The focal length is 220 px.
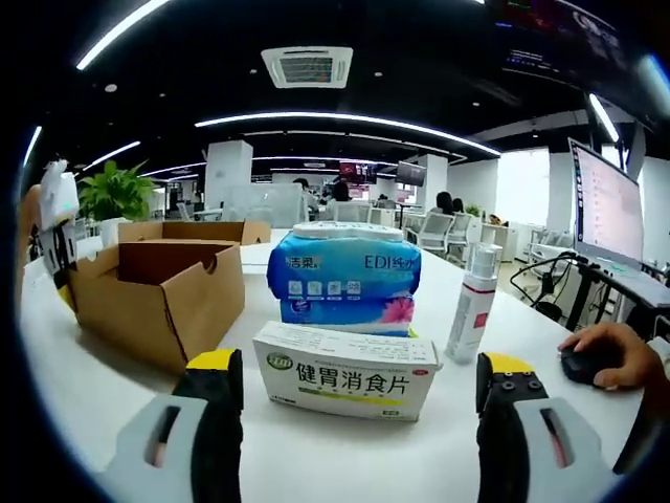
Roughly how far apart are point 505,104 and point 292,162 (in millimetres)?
4475

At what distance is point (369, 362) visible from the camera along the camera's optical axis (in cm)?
11.4

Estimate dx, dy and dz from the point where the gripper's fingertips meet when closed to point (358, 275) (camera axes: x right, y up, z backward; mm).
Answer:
(-6, 38, -71)

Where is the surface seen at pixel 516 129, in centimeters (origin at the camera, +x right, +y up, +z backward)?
(304.2, 233.7, -272.6)

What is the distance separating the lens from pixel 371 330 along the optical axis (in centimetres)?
21.7

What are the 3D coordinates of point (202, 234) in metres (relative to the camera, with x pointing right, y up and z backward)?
(-0.321, 0.046, -0.393)

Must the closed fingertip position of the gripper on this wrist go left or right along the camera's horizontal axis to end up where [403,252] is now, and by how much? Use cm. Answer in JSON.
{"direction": "right", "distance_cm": 3.5}

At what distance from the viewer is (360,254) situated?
197mm

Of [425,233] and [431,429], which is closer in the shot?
[431,429]

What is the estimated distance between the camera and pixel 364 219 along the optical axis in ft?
9.031

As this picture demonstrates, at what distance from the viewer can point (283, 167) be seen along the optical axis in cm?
467.1

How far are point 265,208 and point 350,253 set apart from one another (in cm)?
104.9

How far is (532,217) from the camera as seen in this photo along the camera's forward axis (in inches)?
131.19

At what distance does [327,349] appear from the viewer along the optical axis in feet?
0.399

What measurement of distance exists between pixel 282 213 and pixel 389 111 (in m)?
3.176

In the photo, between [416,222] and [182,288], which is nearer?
[182,288]

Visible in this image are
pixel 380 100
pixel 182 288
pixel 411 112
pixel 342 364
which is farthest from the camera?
pixel 411 112

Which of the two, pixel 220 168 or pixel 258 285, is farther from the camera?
pixel 220 168

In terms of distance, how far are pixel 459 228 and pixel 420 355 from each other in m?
3.301

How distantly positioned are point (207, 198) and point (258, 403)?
5618 mm

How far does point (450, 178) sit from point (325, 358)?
6.312 m

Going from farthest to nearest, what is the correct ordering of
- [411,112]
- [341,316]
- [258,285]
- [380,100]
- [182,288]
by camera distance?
1. [411,112]
2. [380,100]
3. [258,285]
4. [341,316]
5. [182,288]

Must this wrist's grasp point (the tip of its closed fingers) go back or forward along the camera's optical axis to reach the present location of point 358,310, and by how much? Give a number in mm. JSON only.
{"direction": "forward", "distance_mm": 79}

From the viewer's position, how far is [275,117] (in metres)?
3.442

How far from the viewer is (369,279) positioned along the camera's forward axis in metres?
0.199

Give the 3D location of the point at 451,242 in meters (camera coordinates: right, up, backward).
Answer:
(1.454, 0.190, -3.006)

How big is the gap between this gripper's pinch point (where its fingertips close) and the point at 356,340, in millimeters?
10
